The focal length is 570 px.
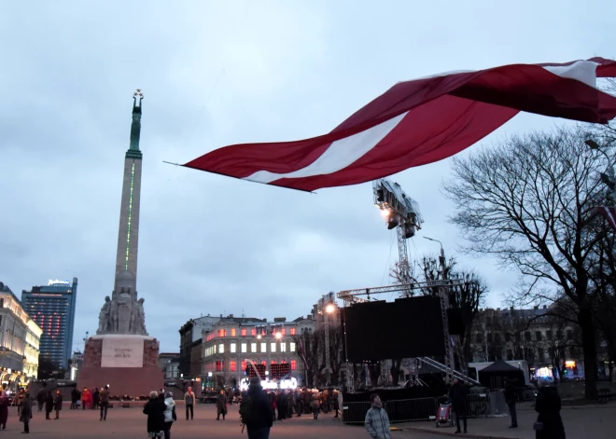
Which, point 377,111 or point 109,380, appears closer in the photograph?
point 377,111

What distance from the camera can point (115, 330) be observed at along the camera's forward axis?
149 feet

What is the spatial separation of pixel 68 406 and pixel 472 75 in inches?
1628

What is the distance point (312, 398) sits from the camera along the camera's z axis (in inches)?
1174

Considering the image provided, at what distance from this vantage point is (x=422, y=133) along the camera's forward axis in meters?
8.62

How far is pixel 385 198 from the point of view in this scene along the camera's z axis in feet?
137

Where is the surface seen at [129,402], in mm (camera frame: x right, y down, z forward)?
(-12484, 12778, 40031)

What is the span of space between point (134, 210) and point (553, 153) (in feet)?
114

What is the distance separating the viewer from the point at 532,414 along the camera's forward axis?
23.2 metres

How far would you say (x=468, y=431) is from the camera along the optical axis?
1803cm

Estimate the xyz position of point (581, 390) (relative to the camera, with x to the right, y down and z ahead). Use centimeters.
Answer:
(2108, 1319, 4425)

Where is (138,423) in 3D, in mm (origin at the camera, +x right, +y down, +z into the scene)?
(-6655, 8030, 22516)

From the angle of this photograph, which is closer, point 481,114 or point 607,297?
point 481,114

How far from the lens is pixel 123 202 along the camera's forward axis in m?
48.7

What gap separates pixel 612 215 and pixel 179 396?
43567 mm

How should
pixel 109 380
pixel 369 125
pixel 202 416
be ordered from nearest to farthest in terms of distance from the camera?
pixel 369 125
pixel 202 416
pixel 109 380

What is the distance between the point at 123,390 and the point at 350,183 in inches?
1557

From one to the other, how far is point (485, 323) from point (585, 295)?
163 ft

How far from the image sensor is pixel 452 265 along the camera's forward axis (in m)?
43.9

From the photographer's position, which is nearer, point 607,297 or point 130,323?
point 607,297

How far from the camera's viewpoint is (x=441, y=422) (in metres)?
20.4

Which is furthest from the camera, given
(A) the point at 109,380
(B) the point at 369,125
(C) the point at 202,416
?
(A) the point at 109,380

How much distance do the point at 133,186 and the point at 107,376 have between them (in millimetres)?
15752
